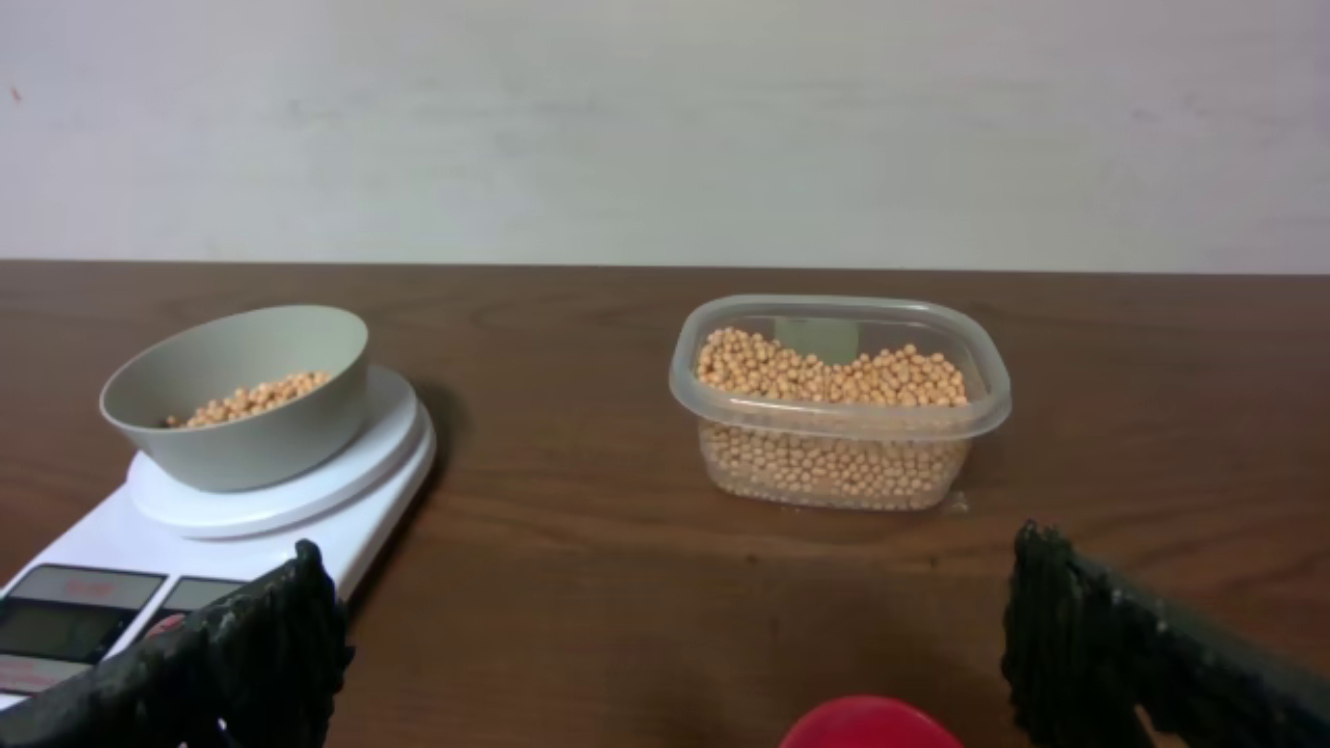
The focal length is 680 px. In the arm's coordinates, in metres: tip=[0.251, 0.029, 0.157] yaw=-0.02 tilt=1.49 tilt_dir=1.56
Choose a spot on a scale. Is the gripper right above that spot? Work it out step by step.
Scale: at (173, 543)
Spot straight below the gripper: below the picture
Error right in the picture ≈ -0.237 m
Error up in the picture ≈ 0.167 m
Picture right, in the arm's axes = (cos(yaw), sin(yaw)) = (cos(-0.02), sin(-0.02)) = (1.000, -0.020)
Picture up, in the arm's axes = (-sin(yaw), cos(yaw)) = (0.020, 1.000)
Move = error right × picture right + error up × picture up = -0.237 × (1.000, -0.020) + 0.167 × (0.020, 1.000) = (-0.234, 0.172) m
New position = tip + move = (0.251, 0.029) + (-0.234, 0.172) = (0.017, 0.201) m
Distance to move = √((-0.234)² + 0.172²) = 0.290 m
Lined up (within 0.02 m)? 0.290 ≥ 0.02, so no
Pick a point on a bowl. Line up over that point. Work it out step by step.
Bowl: at (256, 345)
Spot straight below the gripper: below the picture
Error right in the picture ≈ -0.232 m
Error up in the picture ≈ 0.267 m
Picture right, in the arm's axes = (cos(yaw), sin(yaw)) = (cos(-0.02), sin(-0.02)) = (1.000, -0.020)
Picture up, in the arm's axes = (-sin(yaw), cos(yaw)) = (0.020, 1.000)
Move = error right × picture right + error up × picture up = -0.232 × (1.000, -0.020) + 0.267 × (0.020, 1.000) = (-0.227, 0.272) m
New position = tip + move = (0.251, 0.029) + (-0.227, 0.272) = (0.024, 0.301) m
Distance to move = √((-0.227)² + 0.272²) = 0.354 m
Lined up before moving (within 0.02 m)? 0.354 ≥ 0.02, so no
